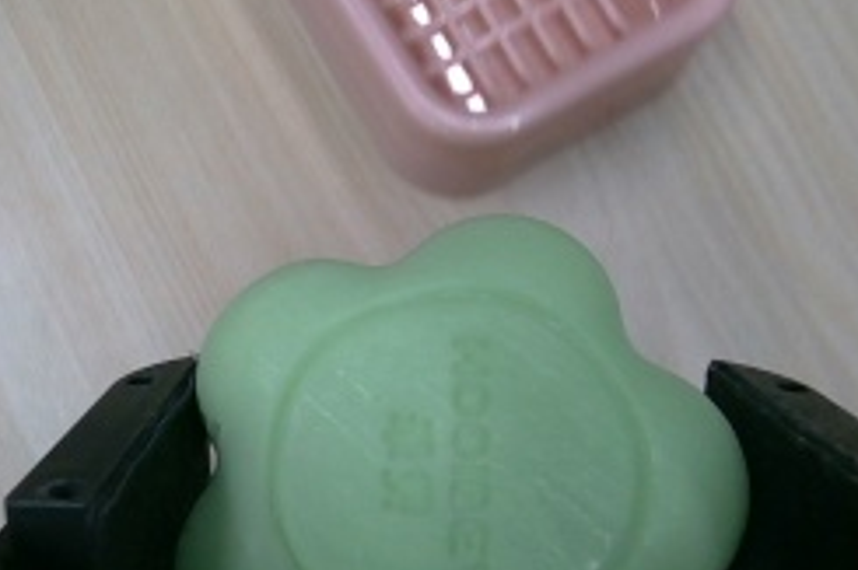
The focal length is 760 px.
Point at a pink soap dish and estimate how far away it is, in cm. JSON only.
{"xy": [499, 33], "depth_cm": 17.7}
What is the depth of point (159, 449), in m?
0.08
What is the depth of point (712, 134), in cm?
19.3
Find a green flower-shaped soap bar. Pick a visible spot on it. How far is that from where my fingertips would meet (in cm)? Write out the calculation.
Where the fingertips would meet: pixel (437, 393), depth ≈ 11.2 cm
Green flower-shaped soap bar: pixel (474, 501), depth ≈ 7.0 cm
Forward = object depth - fingertip depth = 7.0 - 11.2 = -4.2 cm
Right of the fingertips ≈ 0.0 cm
Down from the fingertips ≈ 0.8 cm
Straight-line distance = √(forward² + right² + down²) = √((-4.2)² + 0.0² + 0.8²) = 4.3 cm
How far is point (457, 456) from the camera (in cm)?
7.1
